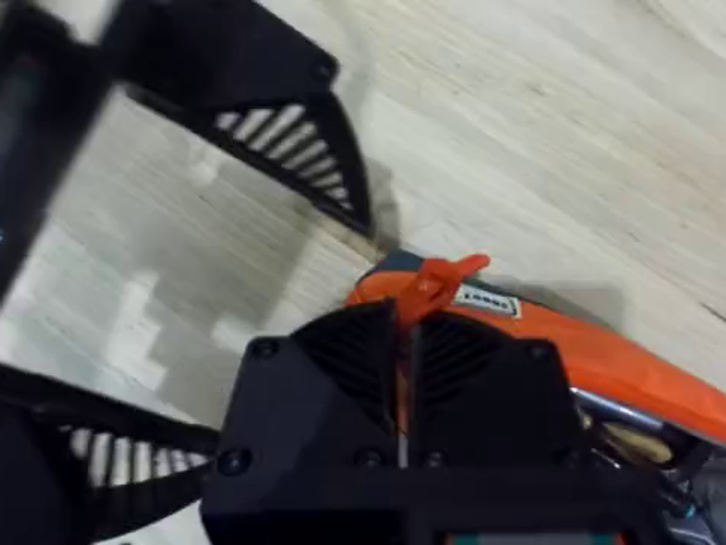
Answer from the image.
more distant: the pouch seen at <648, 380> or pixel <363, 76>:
pixel <363, 76>
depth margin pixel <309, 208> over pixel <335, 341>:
167 mm
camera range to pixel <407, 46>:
346 mm
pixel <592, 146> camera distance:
331 mm
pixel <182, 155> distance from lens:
350 mm
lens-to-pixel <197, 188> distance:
347 mm
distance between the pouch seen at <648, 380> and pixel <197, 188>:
270 mm
